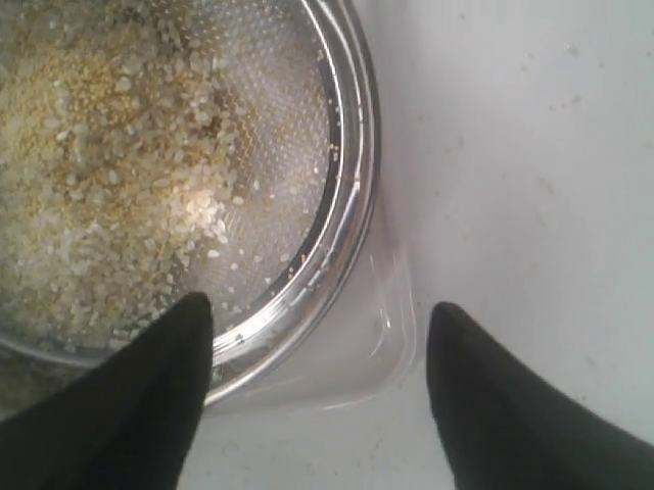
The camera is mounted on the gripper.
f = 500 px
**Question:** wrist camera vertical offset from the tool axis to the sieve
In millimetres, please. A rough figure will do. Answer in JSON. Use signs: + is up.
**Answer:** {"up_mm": 63}

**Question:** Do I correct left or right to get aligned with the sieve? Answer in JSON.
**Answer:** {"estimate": "left"}

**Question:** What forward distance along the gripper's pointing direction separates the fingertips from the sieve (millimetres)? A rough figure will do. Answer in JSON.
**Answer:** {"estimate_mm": 117}

